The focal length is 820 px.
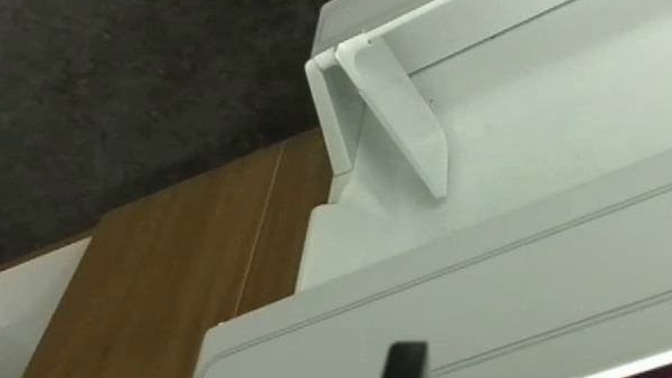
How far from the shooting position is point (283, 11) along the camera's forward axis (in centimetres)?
136.1

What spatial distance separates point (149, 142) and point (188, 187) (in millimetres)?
144

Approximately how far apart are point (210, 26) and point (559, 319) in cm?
120.5

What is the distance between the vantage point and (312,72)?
601 mm

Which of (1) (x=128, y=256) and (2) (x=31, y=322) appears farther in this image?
(2) (x=31, y=322)

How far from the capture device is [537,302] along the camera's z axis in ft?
0.90

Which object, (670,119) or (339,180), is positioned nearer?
(670,119)

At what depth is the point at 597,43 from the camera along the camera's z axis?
0.65 metres

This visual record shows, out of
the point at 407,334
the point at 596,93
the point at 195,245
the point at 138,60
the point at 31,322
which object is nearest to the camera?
the point at 407,334

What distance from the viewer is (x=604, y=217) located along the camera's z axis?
285 millimetres

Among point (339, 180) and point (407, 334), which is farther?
point (339, 180)

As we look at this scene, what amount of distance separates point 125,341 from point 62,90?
0.52 meters

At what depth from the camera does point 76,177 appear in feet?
5.35

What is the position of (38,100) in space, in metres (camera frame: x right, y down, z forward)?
(-0.493, -0.145, 1.530)

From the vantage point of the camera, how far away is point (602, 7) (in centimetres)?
63.8

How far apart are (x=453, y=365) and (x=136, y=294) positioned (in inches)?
41.99

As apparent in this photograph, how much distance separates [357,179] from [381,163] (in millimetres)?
31

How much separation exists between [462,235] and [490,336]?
6.0 centimetres

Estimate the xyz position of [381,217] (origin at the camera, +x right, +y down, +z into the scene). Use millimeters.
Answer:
(35, 22, 629)

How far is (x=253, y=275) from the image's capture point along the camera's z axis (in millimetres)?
1154

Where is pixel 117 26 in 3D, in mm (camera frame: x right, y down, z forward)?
(-336, -254, 1420)

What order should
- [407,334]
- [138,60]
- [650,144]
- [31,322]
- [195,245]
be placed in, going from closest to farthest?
[407,334] < [650,144] < [195,245] < [138,60] < [31,322]

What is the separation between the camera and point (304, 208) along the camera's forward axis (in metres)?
1.22
